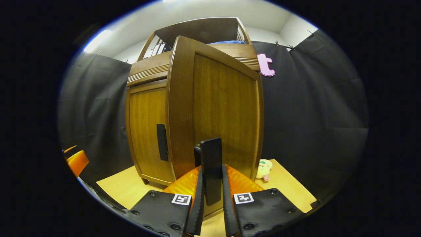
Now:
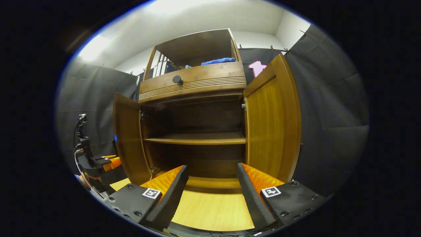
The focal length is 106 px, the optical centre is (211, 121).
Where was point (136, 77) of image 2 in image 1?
[132, 65]
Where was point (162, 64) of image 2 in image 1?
[160, 46]
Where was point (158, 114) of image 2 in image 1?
hidden
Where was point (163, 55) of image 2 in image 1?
[162, 40]
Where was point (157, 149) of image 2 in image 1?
hidden
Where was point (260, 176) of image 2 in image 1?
on the gripper
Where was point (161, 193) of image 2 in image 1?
on the gripper
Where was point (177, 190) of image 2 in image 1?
on the gripper
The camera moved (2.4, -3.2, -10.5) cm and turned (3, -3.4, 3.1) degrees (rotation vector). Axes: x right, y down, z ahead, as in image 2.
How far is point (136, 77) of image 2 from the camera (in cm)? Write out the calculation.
Match in image 1: (132, 65)
Lens distortion: too large to triangulate
Estimated depth ≈ 123.2 cm
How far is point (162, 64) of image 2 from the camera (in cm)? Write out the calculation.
Match in image 1: (160, 46)
Lens distortion: too large to triangulate
Estimated depth ≈ 59.6 cm
